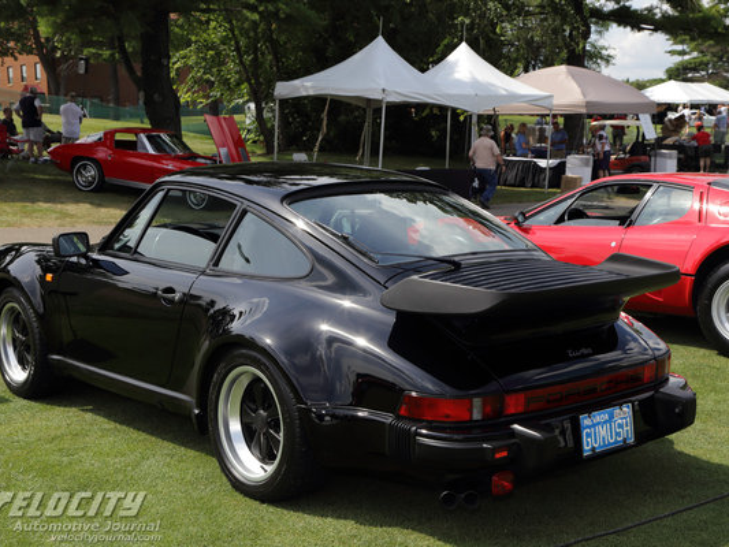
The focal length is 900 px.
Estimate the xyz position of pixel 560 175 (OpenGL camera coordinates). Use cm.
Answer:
(532, 266, -2449)

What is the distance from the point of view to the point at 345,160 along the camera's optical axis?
3387cm

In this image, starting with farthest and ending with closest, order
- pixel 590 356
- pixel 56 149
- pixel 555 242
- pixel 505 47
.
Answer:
pixel 505 47, pixel 56 149, pixel 555 242, pixel 590 356

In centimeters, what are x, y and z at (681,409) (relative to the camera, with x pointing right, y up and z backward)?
(137, -59, -388)

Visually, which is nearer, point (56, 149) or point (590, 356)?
point (590, 356)

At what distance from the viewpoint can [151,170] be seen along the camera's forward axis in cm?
1813

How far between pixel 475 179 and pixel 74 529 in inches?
612

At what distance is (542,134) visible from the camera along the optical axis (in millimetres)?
30654

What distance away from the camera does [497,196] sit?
864 inches

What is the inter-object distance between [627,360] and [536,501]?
2.46 ft

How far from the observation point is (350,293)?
3.73 metres

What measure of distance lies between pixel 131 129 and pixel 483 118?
68.2 ft

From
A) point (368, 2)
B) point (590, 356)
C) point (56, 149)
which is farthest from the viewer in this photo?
point (368, 2)

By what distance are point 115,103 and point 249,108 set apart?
2724 cm

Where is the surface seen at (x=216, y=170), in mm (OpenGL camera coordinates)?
(-812, 568, -4922)

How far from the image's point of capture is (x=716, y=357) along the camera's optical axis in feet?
22.3

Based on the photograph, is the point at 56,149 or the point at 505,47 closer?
the point at 56,149

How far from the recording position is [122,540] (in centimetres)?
359

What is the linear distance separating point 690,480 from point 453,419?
5.28ft

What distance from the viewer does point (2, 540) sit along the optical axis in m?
3.57

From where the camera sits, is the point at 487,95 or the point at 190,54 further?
the point at 190,54

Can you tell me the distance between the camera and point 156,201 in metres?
4.84

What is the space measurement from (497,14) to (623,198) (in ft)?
77.4
